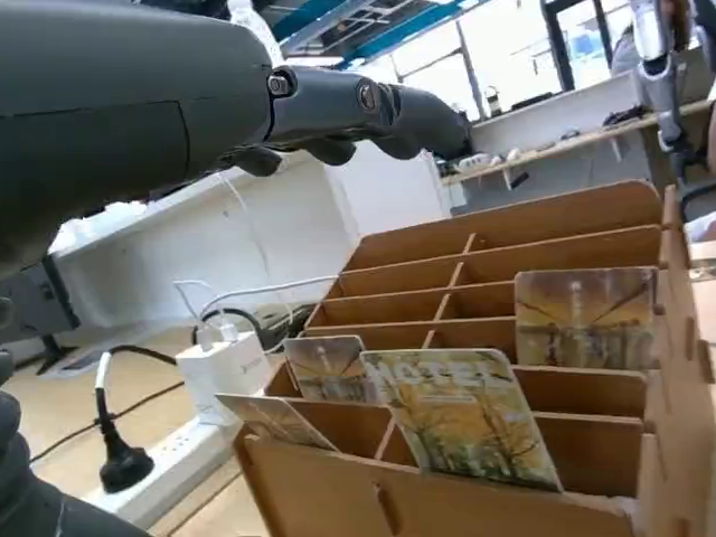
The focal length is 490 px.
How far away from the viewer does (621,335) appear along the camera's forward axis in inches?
7.48

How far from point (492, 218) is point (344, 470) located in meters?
0.161

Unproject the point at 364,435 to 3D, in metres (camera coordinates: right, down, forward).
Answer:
(0.003, 0.079, 0.229)

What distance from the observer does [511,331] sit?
0.721 ft

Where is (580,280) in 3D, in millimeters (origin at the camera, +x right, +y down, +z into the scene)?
(87, 5, 196)

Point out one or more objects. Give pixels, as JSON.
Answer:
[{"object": "rack", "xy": [575, 229]}, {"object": "hotel card", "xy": [464, 415]}]

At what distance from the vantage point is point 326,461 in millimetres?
216

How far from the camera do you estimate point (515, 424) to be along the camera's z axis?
15.0cm

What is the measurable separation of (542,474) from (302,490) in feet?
0.411

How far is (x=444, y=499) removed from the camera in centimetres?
18.1

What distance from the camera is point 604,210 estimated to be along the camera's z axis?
251 millimetres

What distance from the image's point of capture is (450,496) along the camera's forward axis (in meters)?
0.178

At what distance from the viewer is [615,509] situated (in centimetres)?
14.3
